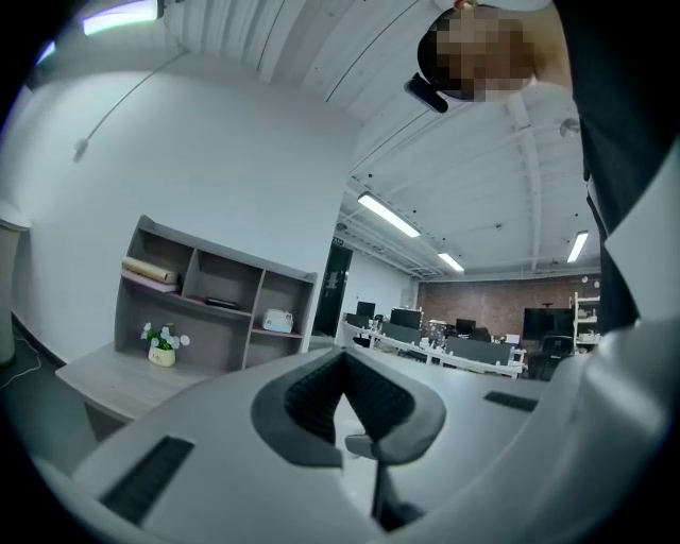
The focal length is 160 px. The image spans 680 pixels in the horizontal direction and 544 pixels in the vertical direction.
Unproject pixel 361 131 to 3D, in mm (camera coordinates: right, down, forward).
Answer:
(214, -1436, 1316)

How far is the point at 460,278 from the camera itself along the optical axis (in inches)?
160.67

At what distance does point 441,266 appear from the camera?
405.7 centimetres

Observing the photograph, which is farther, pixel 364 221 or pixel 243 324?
pixel 364 221

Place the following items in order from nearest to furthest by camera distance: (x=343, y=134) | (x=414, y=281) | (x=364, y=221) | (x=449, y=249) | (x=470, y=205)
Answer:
(x=343, y=134), (x=470, y=205), (x=364, y=221), (x=449, y=249), (x=414, y=281)

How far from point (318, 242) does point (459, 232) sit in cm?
292.6

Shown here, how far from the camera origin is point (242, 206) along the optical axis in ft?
2.329

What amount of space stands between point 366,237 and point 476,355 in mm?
3076

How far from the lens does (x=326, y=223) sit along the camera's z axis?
3.207 ft

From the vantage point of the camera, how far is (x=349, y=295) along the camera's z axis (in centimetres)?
393.9

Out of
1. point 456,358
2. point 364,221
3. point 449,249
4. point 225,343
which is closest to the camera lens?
point 225,343

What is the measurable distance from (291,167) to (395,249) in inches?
124.15

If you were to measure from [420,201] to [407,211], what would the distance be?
13.92 inches

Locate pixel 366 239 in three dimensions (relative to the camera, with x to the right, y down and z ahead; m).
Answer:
(0.616, -0.782, 3.835)

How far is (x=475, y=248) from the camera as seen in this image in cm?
289.7

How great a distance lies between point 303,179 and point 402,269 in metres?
4.241

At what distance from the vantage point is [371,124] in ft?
4.008

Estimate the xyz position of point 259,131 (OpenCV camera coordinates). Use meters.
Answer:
(-0.505, -0.876, 0.740)

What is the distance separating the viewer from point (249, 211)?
72.8 cm

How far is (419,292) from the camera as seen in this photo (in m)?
5.100

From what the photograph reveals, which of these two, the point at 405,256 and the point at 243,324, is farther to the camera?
the point at 405,256

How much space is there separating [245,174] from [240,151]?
0.168 metres

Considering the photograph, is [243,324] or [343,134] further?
[343,134]
